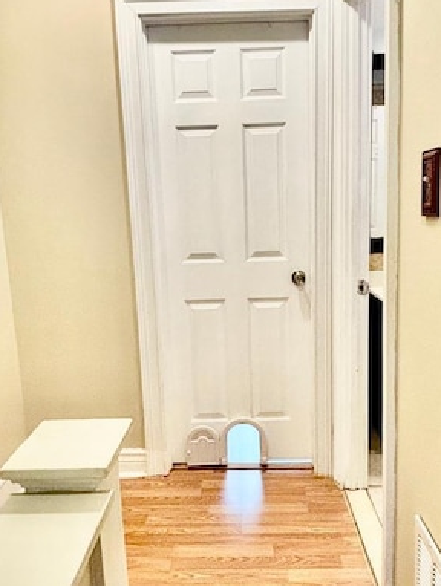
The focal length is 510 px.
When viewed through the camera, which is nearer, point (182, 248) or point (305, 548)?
point (305, 548)

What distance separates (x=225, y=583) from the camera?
5.75ft

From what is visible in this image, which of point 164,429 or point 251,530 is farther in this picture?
point 164,429

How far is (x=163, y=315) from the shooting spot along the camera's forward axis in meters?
2.33

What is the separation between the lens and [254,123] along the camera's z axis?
7.18 ft

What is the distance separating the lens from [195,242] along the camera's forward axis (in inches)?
90.6

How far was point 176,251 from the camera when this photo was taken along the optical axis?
2.31m

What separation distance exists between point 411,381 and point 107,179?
1.54m

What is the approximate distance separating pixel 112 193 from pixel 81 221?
185 millimetres

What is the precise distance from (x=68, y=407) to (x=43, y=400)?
0.39 feet

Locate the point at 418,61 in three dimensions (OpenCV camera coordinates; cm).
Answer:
(46, -53, 115)

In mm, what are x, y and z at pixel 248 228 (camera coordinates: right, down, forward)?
(131, -289, 2280)

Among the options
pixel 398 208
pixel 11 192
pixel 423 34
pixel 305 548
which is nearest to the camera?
pixel 423 34

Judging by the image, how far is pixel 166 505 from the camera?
2.24 metres

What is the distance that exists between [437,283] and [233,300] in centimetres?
134

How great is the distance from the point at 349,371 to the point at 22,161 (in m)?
1.67

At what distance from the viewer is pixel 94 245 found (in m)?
2.29

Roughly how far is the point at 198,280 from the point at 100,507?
5.21ft

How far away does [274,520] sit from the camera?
207 centimetres

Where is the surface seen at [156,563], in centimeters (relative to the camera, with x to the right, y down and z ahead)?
(-23, 100, 188)

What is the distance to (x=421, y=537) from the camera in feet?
3.79

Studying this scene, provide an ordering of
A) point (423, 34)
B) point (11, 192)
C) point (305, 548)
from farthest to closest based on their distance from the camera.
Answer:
point (11, 192) > point (305, 548) > point (423, 34)

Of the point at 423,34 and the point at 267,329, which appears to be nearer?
the point at 423,34
